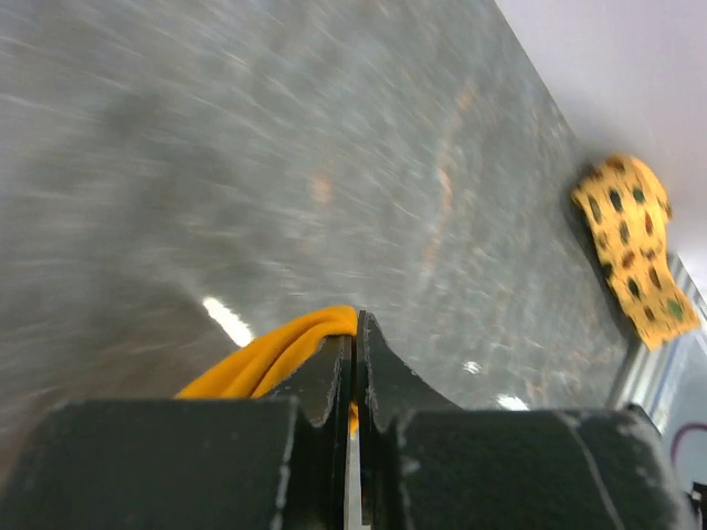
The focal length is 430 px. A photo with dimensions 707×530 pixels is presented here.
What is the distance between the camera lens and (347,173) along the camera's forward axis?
296 mm

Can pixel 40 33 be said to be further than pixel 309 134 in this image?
No

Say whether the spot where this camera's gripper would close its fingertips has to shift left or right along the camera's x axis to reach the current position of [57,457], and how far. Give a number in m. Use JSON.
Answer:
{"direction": "left", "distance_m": 0.020}

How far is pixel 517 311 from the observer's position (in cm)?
38.1

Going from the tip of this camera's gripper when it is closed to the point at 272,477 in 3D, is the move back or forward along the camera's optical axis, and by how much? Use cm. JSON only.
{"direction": "back", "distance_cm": 11.8}

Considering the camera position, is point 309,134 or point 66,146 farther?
point 309,134

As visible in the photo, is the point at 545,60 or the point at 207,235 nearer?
the point at 207,235

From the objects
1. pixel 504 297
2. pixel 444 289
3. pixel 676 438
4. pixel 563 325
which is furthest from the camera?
pixel 676 438

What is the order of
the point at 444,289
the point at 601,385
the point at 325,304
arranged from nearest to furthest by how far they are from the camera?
the point at 325,304
the point at 444,289
the point at 601,385

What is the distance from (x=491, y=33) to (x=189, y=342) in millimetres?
360

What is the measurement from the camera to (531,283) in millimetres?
394

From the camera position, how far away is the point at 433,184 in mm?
337

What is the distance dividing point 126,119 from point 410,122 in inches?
7.64

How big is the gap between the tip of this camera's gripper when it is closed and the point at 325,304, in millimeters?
135

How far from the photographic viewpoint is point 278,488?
0.032m

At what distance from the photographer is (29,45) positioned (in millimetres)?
206

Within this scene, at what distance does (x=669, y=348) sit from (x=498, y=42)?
41.3cm

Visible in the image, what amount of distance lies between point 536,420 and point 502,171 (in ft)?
1.241

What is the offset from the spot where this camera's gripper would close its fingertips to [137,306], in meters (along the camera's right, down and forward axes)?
(-0.114, 0.002, 0.075)

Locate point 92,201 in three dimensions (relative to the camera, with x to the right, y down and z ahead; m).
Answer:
(-0.135, -0.033, 0.216)

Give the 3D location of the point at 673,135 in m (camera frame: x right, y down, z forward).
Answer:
(0.321, -0.135, 0.437)

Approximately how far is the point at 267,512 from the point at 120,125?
0.807 feet

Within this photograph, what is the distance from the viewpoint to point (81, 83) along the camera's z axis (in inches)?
8.51

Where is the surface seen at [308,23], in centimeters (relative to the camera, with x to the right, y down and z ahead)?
(-3.4, -16.3, 28.7)

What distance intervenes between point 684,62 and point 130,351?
0.497 metres

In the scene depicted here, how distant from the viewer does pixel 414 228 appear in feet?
1.066

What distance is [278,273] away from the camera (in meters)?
0.266
